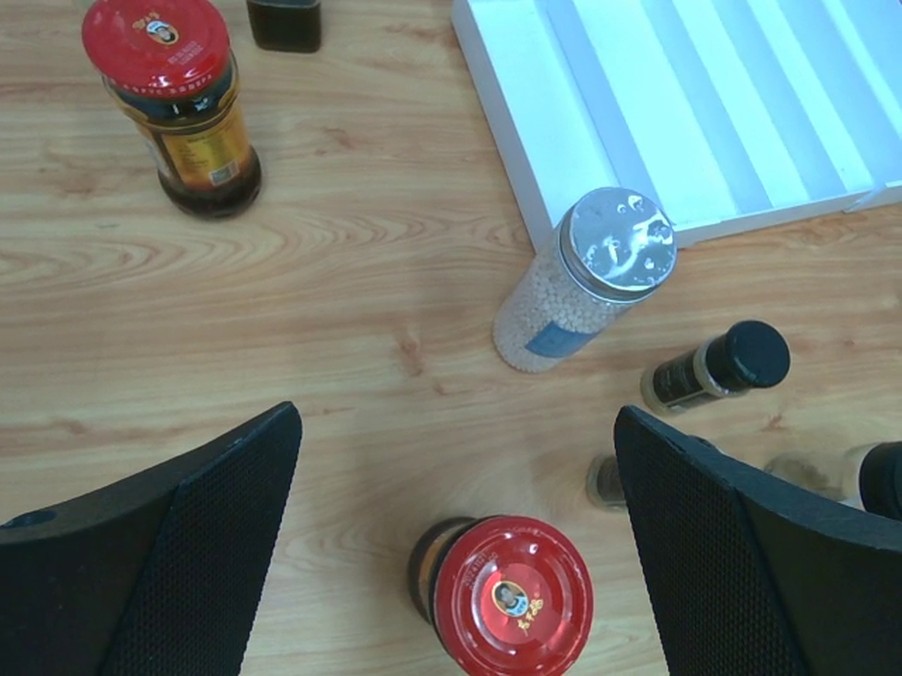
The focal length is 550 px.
Do we move right or left to line up with the red-capped amber jar near (161, 55)?
left
How far apart are the fingertips and the grey-lidded jar near (609, 254)? In inches, please. Digits only.
5.8
remaining end effector advance to the red-capped amber jar near (161, 55)? In inches, please. Digits only.
7.6
